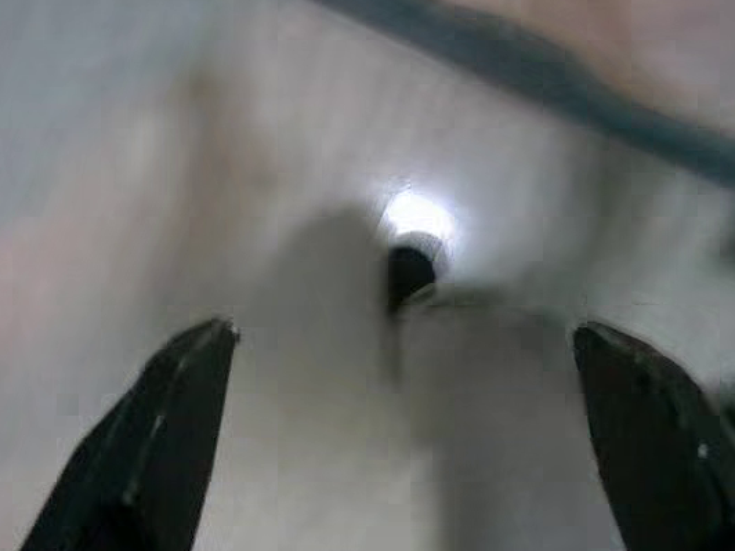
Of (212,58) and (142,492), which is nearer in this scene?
(142,492)

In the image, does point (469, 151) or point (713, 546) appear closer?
point (713, 546)

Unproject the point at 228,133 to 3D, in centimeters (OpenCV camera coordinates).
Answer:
(-14.6, -14.9, 59.2)

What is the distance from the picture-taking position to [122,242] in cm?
60.4

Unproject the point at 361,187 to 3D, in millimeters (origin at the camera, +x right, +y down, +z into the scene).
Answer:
(-7, -95, 605)

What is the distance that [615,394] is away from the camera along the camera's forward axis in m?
0.097

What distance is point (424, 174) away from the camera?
606 mm

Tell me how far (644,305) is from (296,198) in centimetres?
41.1

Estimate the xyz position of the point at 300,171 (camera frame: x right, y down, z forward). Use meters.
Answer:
(-0.071, -0.110, 0.600)

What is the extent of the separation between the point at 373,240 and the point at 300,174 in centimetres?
10.5

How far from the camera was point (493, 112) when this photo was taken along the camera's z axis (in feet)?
1.965

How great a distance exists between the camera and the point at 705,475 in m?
0.070

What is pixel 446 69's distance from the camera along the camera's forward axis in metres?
0.585

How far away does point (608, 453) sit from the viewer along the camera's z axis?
9.8cm

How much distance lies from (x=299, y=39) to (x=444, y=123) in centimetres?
17.3

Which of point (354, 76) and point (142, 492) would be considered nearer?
point (142, 492)

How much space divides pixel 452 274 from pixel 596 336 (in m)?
0.521

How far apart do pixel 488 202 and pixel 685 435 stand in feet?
1.821

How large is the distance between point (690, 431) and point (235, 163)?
0.570m

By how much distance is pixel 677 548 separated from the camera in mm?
76

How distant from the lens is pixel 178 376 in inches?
3.25
